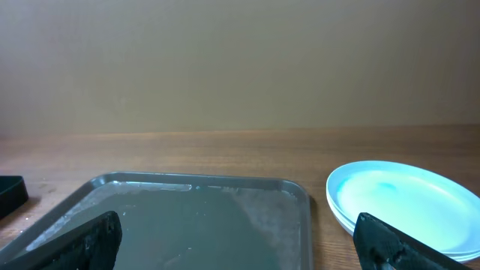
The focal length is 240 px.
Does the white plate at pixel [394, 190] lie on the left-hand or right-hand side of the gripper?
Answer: Right, as far as I can tell.
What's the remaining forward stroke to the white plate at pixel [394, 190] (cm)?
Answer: That'd be 22.8cm.
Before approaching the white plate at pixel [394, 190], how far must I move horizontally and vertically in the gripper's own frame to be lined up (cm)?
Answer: Go 23.6cm right and 16.0cm down.
